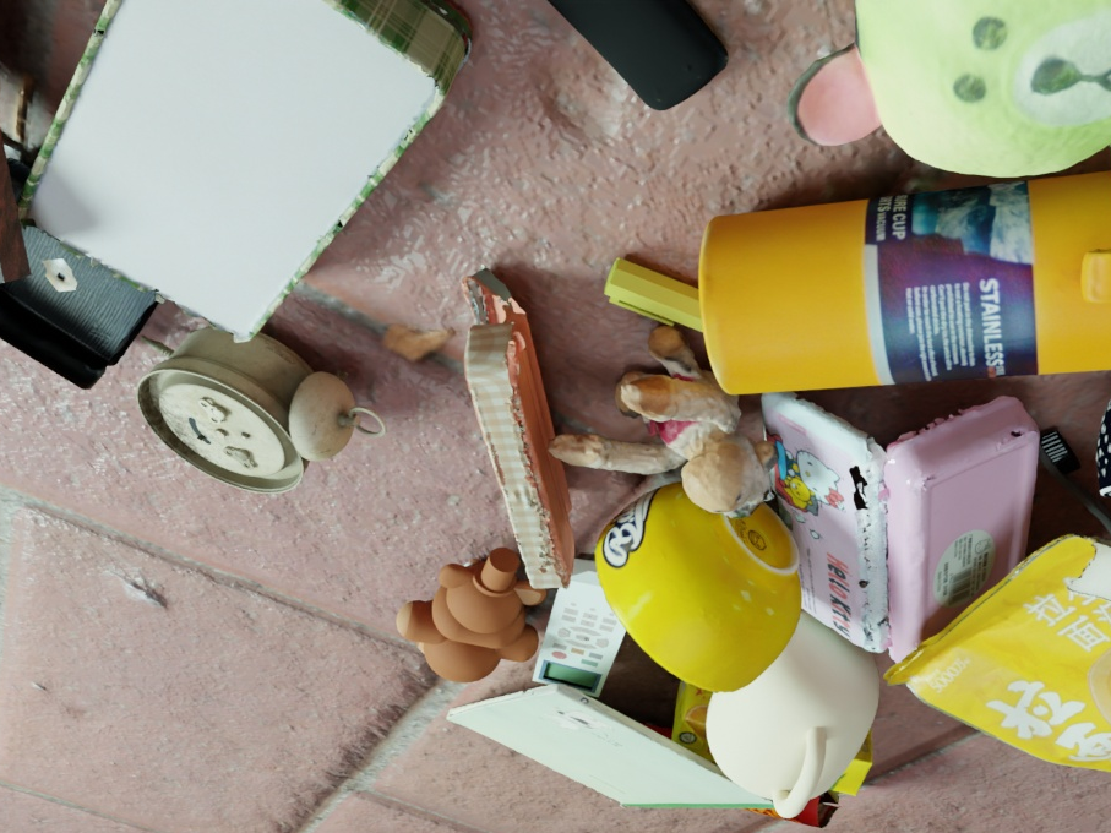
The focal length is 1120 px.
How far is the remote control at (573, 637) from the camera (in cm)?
75.2
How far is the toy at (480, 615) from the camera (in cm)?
73.5
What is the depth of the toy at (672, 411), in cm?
55.0
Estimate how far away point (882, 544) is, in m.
0.553
